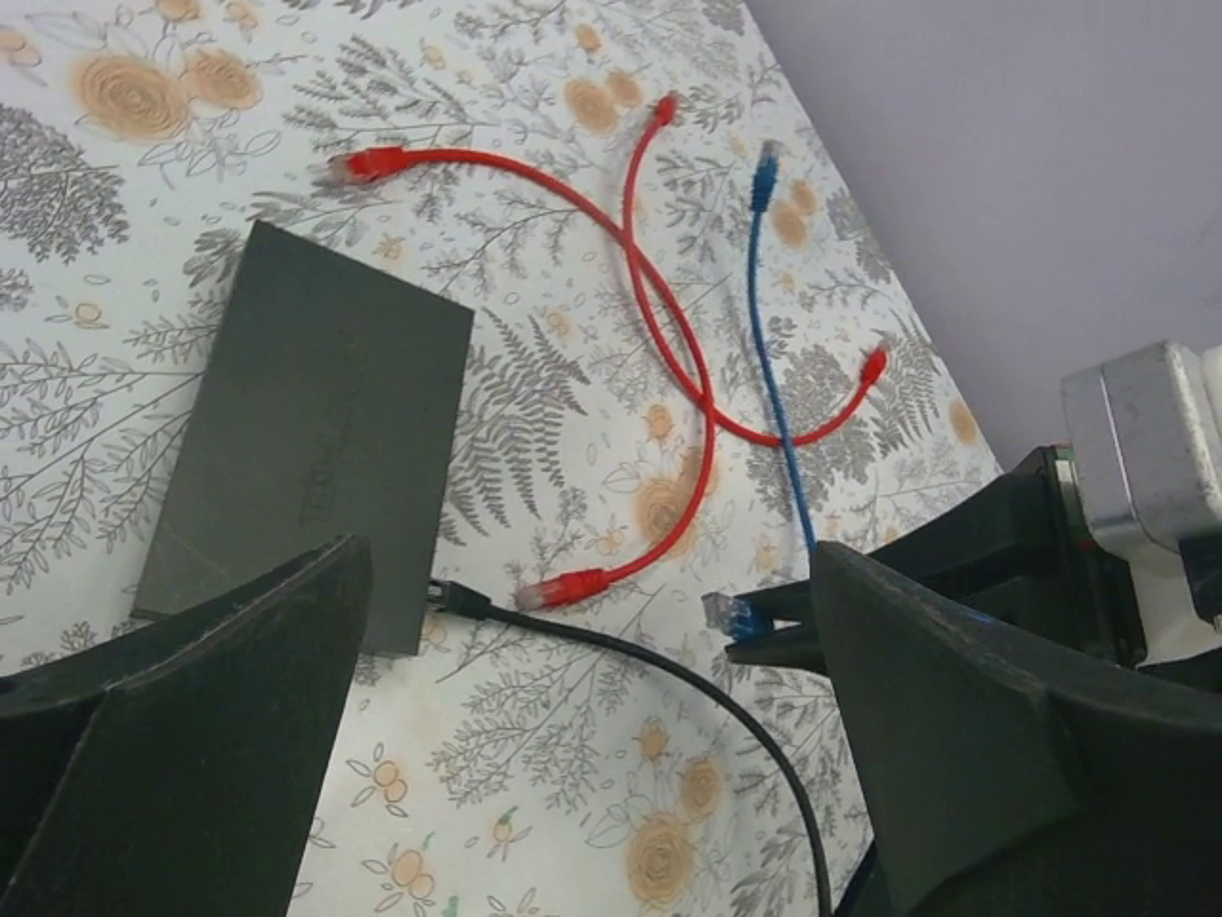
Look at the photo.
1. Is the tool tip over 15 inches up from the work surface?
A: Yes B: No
B
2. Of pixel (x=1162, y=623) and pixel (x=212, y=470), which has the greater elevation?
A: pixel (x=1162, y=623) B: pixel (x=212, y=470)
A
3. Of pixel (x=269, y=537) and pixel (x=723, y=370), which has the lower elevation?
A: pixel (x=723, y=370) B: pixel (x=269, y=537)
A
